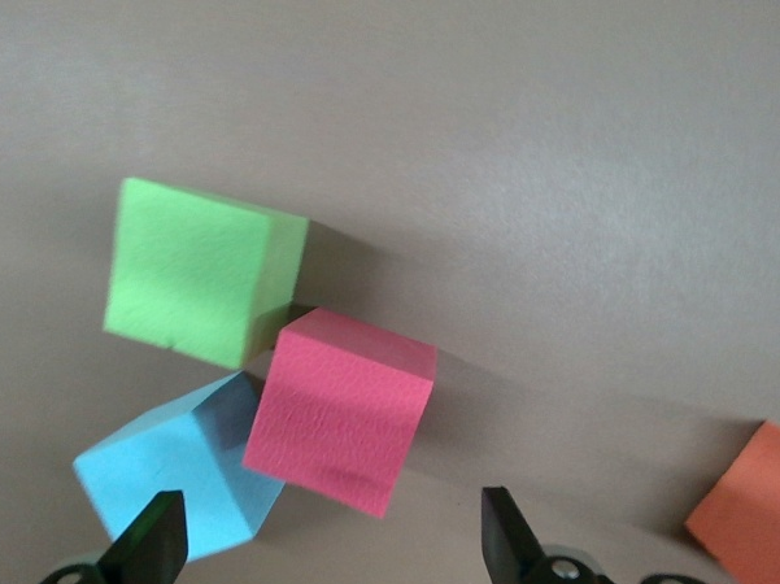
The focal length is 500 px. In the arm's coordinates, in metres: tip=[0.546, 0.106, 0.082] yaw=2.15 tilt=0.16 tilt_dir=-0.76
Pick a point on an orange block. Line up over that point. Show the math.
Orange block: at (735, 522)
Going straight down, the gripper lands at: (348, 464)
Offset right in the picture: about 0.157 m
Offset up in the picture: about -0.036 m
Picture right, in the arm's axes = (cos(yaw), sin(yaw)) = (cos(2.15), sin(2.15)) = (-0.547, 0.837)
Picture up, in the arm's axes = (-sin(yaw), cos(yaw)) = (-0.837, -0.547)
Move = offset right * picture right + offset up * picture up = 0.157 * (-0.547, 0.837) + (-0.036) * (-0.837, -0.547) = (-0.056, 0.151) m
Target = tip + move = (0.546, 0.106) + (-0.056, 0.151) = (0.490, 0.257) m
Distance to move = sqrt((-0.056)^2 + 0.151^2) = 0.161 m
Lined up already (within 0.02 m)? 0.161 >= 0.02, so no
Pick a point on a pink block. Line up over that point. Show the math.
Pink block: at (348, 386)
Going straight down, the gripper lands at: (348, 464)
Offset right in the picture: about 0.000 m
Offset up in the picture: about 0.030 m
Picture right, in the arm's axes = (cos(yaw), sin(yaw)) = (cos(2.15), sin(2.15)) = (-0.547, 0.837)
Picture up, in the arm's axes = (-sin(yaw), cos(yaw)) = (-0.837, -0.547)
Move = offset right * picture right + offset up * picture up = 0.000 * (-0.547, 0.837) + 0.030 * (-0.837, -0.547) = (-0.025, -0.016) m
Target = tip + move = (0.546, 0.106) + (-0.025, -0.016) = (0.521, 0.090) m
Distance to move = sqrt((-0.025)^2 + (-0.016)^2) = 0.030 m
Lined up already (within 0.02 m)? 0.030 >= 0.02, so no
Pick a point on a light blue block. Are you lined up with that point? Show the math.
Light blue block: at (187, 444)
Going straight down, the gripper lands at: (348, 464)
Offset right in the picture: about -0.067 m
Offset up in the picture: about 0.002 m
Picture right, in the arm's axes = (cos(yaw), sin(yaw)) = (cos(2.15), sin(2.15)) = (-0.547, 0.837)
Picture up, in the arm's axes = (-sin(yaw), cos(yaw)) = (-0.837, -0.547)
Move = offset right * picture right + offset up * picture up = -0.067 * (-0.547, 0.837) + 0.002 * (-0.837, -0.547) = (0.035, -0.057) m
Target = tip + move = (0.546, 0.106) + (0.035, -0.057) = (0.581, 0.049) m
Distance to move = sqrt(0.035^2 + (-0.057)^2) = 0.067 m
Lined up (within 0.02 m)? 0.067 >= 0.02, so no
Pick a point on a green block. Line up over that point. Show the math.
Green block: at (204, 273)
Going straight down, the gripper lands at: (348, 464)
Offset right in the picture: about -0.053 m
Offset up in the picture: about 0.071 m
Picture right, in the arm's axes = (cos(yaw), sin(yaw)) = (cos(2.15), sin(2.15)) = (-0.547, 0.837)
Picture up, in the arm's axes = (-sin(yaw), cos(yaw)) = (-0.837, -0.547)
Move = offset right * picture right + offset up * picture up = -0.053 * (-0.547, 0.837) + 0.071 * (-0.837, -0.547) = (-0.030, -0.083) m
Target = tip + move = (0.546, 0.106) + (-0.030, -0.083) = (0.516, 0.023) m
Distance to move = sqrt((-0.030)^2 + (-0.083)^2) = 0.088 m
Lined up already (within 0.02 m)? 0.088 >= 0.02, so no
